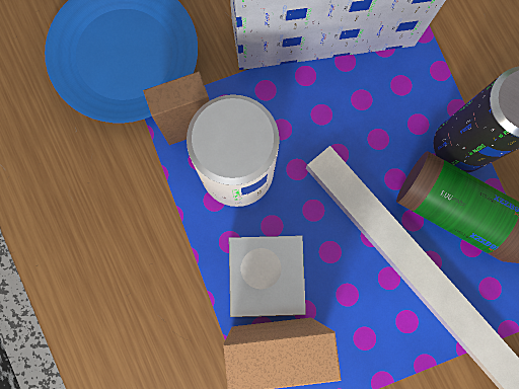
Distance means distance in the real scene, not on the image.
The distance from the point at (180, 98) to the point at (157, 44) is 128 millimeters.
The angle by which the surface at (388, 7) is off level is 90 degrees.
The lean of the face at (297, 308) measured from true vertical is 90 degrees.
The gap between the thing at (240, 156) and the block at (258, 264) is 30 millimeters.
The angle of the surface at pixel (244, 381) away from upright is 90 degrees.
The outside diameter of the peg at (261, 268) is 31 millimeters.
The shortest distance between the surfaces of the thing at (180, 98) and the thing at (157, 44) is 6 millimeters.
